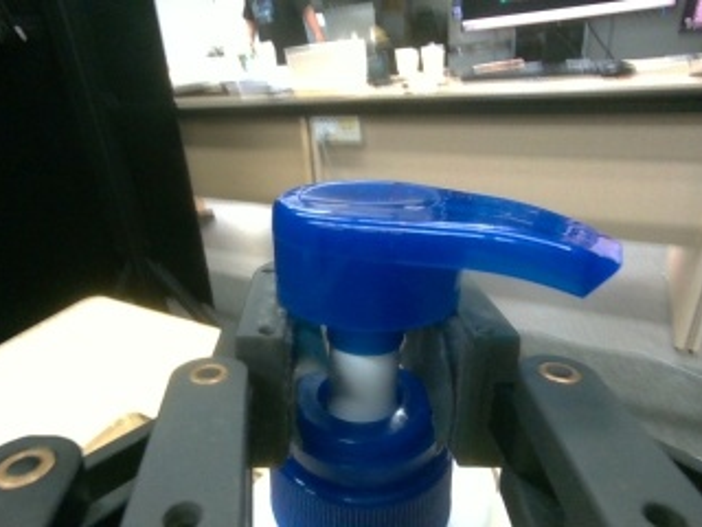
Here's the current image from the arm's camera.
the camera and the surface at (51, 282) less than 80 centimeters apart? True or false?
False.
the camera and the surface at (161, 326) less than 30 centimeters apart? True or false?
False.
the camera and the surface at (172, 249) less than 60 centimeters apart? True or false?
False.
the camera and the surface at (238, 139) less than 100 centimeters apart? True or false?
False.
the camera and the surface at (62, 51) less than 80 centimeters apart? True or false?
False.
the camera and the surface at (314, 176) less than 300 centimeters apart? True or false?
True.
